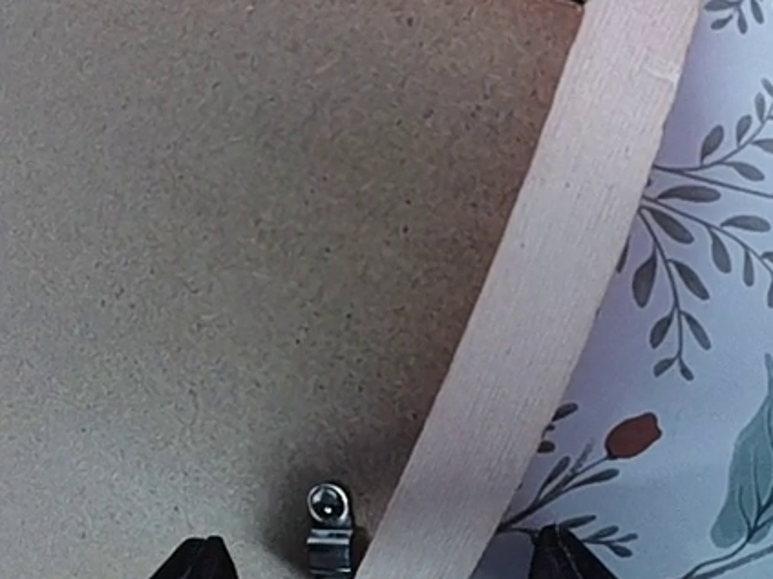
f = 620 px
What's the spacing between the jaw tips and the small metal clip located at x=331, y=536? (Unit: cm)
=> 1.4
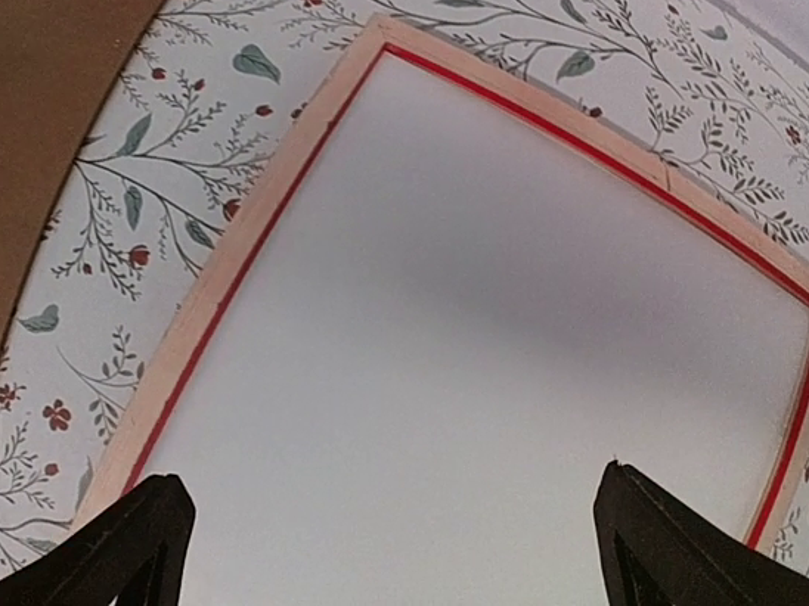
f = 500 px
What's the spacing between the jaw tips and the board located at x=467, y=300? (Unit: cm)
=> 14.5
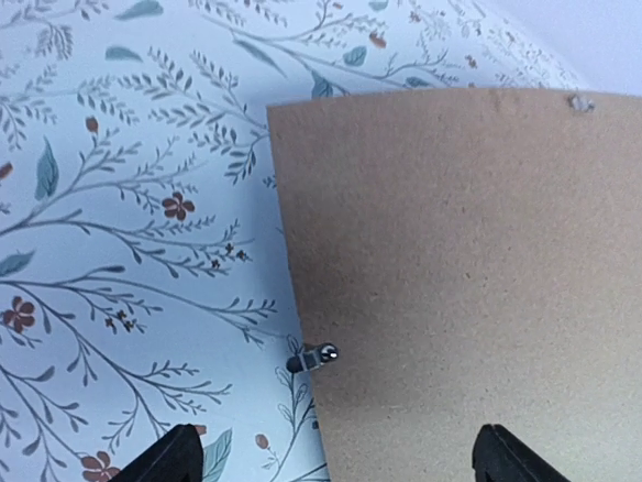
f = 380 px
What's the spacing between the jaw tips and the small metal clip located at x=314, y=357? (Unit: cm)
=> 7.6
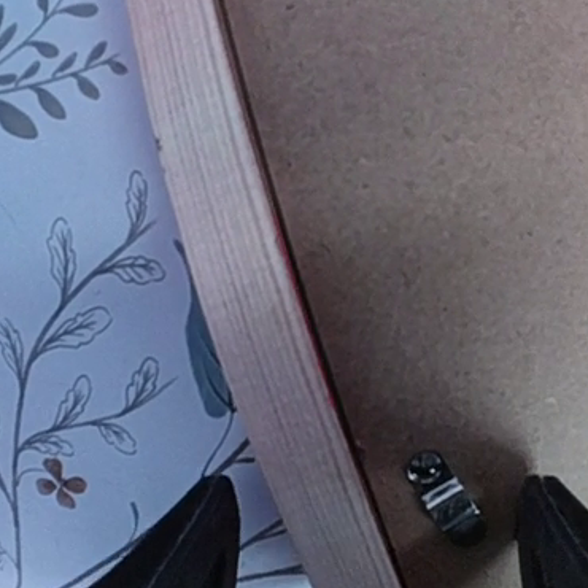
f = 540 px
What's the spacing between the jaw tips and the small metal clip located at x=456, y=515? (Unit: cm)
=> 2.0
